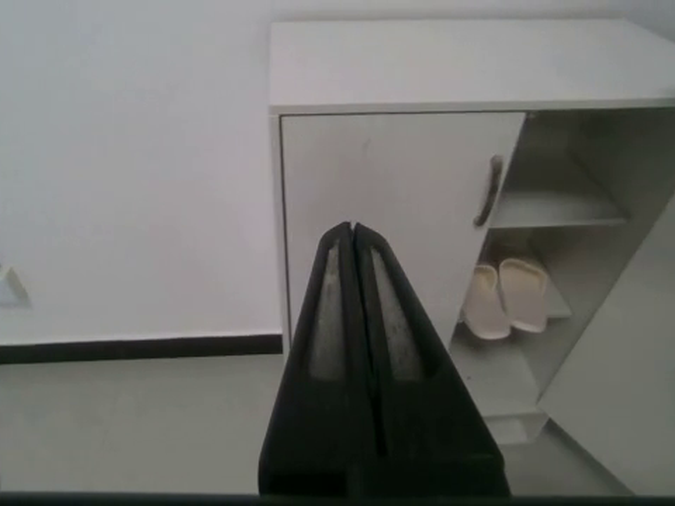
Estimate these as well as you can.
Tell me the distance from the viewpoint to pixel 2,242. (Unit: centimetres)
Approximately 82.9 centimetres.

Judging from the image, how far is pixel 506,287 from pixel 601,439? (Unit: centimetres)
My estimate is 30.3 centimetres.

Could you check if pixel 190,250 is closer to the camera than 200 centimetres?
yes

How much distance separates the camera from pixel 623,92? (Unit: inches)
It's 18.7 inches away.

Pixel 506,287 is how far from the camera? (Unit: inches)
Depth: 32.6 inches.

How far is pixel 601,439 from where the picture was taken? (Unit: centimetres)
Depth: 81.0 centimetres.

